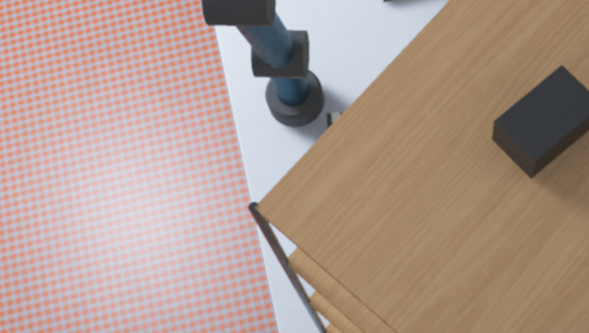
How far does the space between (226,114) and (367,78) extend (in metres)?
1.05

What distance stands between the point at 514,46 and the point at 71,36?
1.84 metres

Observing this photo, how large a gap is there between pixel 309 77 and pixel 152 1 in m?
1.26

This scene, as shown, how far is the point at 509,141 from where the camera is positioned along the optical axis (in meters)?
0.76

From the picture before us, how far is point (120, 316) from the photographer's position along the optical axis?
225.4 cm

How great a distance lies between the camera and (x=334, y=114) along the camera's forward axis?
4.338ft

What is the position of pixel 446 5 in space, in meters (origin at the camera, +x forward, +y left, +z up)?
(0.837, -0.120, 0.128)

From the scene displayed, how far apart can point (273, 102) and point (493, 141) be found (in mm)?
569

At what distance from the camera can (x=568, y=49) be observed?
810mm

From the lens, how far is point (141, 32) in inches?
97.81

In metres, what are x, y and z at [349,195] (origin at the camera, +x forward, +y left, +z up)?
(0.794, -0.041, -0.022)

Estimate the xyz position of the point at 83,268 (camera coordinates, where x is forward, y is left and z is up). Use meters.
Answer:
(2.302, 0.459, -0.223)

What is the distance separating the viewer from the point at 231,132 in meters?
2.37

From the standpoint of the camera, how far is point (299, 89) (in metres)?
1.29

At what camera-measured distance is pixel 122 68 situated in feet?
8.06

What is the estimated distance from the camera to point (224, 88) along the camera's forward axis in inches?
94.67

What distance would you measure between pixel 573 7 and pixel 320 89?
541mm
